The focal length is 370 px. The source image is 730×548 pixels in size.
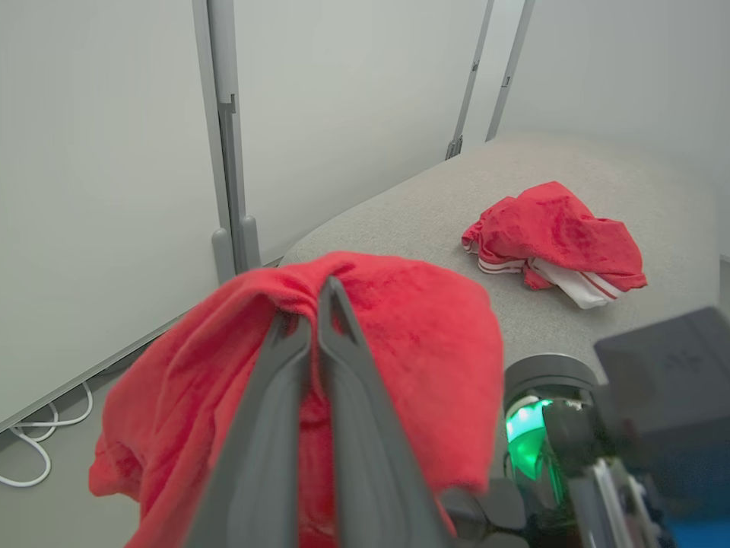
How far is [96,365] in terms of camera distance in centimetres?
65.1

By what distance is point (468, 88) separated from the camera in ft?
4.716

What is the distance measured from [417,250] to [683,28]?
43.17 inches

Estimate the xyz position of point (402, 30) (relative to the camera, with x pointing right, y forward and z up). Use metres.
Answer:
(0.102, 0.967, 0.645)

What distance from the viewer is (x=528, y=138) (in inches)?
41.42

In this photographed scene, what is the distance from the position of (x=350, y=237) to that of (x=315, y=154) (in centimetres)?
43.4

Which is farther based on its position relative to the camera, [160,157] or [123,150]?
[160,157]

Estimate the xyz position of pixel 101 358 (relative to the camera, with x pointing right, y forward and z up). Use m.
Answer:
(-0.500, 0.655, -0.162)

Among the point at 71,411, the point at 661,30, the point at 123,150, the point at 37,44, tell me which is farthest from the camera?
the point at 661,30

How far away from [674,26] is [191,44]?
4.078ft

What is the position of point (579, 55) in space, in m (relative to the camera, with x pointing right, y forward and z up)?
(0.673, 1.194, 0.686)

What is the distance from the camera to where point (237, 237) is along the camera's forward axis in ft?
2.723

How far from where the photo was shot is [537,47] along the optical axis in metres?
1.259

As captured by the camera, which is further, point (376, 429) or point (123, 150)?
point (123, 150)

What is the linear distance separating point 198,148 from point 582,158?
85.5cm

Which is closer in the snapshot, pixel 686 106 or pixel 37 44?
pixel 37 44

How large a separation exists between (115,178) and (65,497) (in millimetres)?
524

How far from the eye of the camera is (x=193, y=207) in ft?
2.266

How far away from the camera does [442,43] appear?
3.794 ft

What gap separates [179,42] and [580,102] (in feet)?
4.060

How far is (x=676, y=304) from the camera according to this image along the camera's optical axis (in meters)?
0.501

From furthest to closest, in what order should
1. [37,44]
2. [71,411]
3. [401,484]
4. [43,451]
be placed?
[71,411], [43,451], [37,44], [401,484]

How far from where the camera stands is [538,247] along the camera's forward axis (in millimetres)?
451
